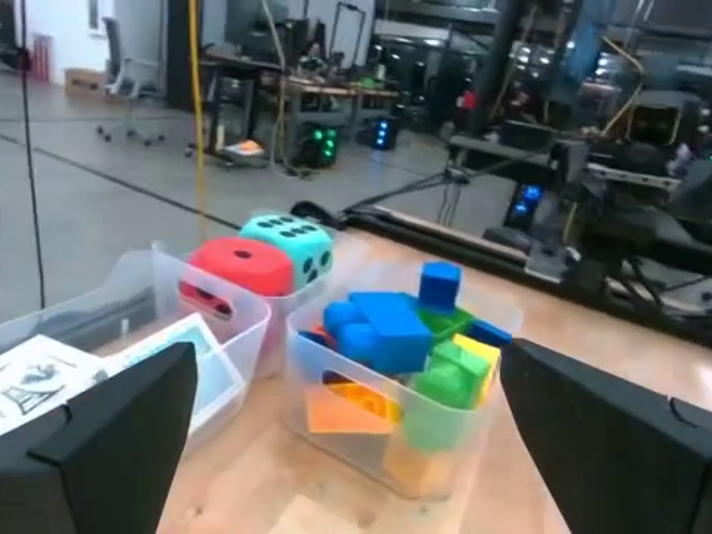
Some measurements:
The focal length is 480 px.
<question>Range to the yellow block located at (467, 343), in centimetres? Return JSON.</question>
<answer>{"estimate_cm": 33}</answer>
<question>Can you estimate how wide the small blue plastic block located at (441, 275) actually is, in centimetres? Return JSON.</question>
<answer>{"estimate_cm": 3}</answer>
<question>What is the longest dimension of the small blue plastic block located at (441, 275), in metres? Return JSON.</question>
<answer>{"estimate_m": 0.04}</answer>
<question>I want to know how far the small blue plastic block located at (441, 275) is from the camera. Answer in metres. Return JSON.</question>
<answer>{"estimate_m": 0.38}</answer>
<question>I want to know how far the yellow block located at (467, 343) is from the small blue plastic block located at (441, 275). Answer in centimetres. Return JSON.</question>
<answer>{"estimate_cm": 7}</answer>
